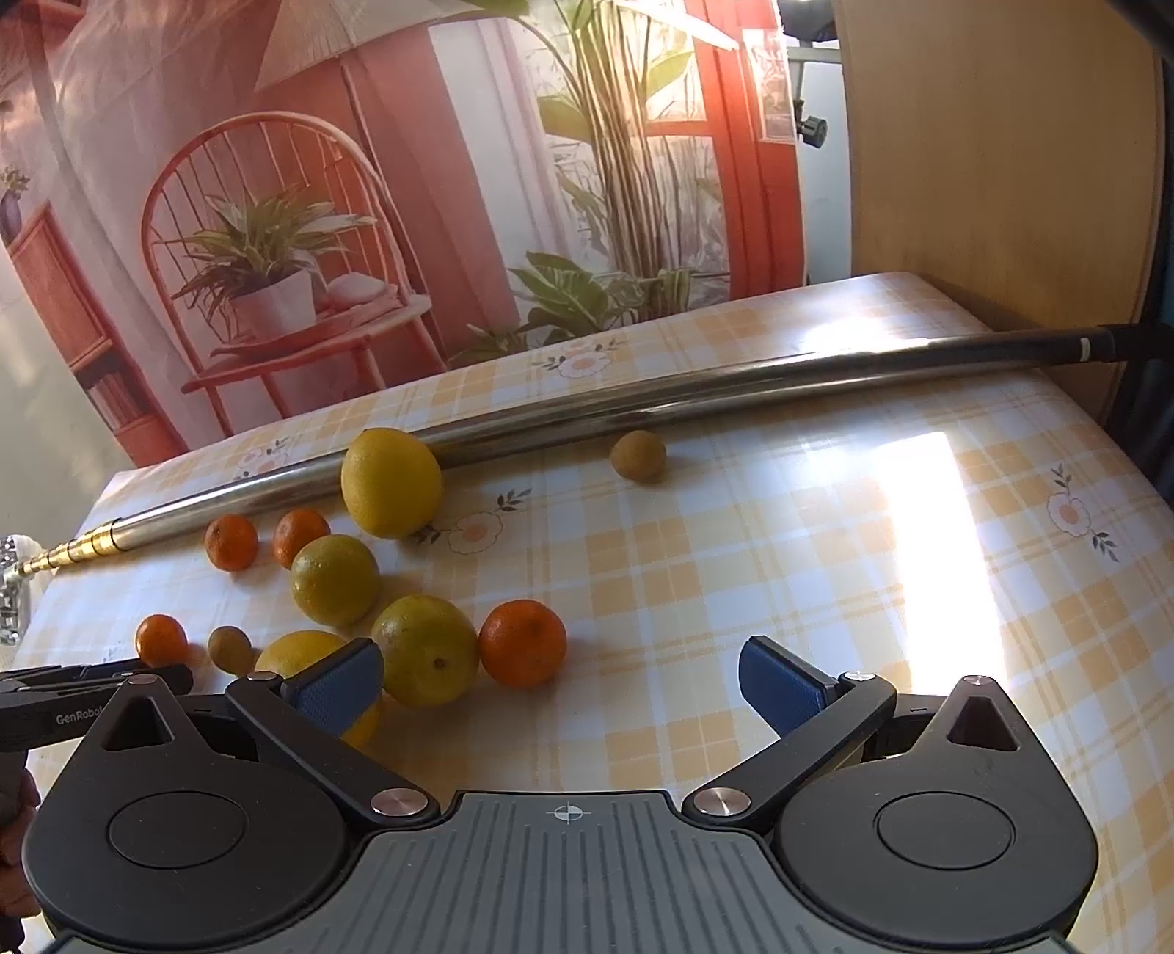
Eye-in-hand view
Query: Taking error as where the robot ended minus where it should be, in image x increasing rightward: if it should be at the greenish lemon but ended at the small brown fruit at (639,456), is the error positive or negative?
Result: positive
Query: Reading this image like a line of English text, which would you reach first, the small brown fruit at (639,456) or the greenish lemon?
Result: the greenish lemon
